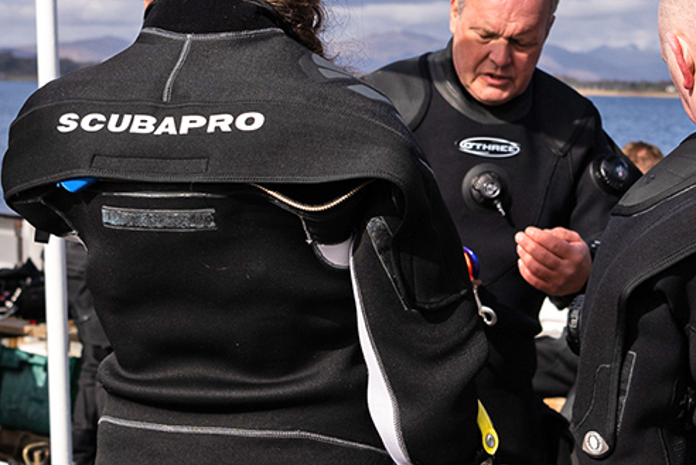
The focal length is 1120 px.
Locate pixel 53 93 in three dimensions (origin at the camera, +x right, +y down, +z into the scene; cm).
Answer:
(-42, -20, 161)

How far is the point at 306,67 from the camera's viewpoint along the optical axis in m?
1.50

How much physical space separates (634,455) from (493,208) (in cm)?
133

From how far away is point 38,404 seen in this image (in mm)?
6106

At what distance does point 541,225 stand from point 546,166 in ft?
0.54

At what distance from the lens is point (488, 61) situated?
2982 mm

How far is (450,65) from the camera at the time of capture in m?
3.11

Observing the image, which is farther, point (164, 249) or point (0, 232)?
point (0, 232)

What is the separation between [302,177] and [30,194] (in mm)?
448

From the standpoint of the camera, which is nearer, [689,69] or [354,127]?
[354,127]

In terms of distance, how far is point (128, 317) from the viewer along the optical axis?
155 centimetres

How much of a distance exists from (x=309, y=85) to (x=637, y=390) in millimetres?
661

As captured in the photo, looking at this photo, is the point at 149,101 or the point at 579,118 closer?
the point at 149,101

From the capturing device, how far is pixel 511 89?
3013mm

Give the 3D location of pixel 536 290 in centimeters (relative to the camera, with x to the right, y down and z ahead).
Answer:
(51, 16, 303)

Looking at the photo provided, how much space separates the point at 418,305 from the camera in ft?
4.84

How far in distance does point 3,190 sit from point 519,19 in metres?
1.71

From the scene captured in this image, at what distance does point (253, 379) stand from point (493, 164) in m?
1.63

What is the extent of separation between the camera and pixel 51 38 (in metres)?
3.71

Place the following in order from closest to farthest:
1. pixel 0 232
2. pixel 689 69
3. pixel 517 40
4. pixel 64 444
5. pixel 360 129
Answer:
pixel 360 129
pixel 689 69
pixel 517 40
pixel 64 444
pixel 0 232

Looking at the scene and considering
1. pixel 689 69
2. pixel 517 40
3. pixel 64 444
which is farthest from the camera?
pixel 64 444

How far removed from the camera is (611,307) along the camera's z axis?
1617 millimetres

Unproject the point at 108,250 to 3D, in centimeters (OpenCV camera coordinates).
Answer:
(-32, 2, 154)
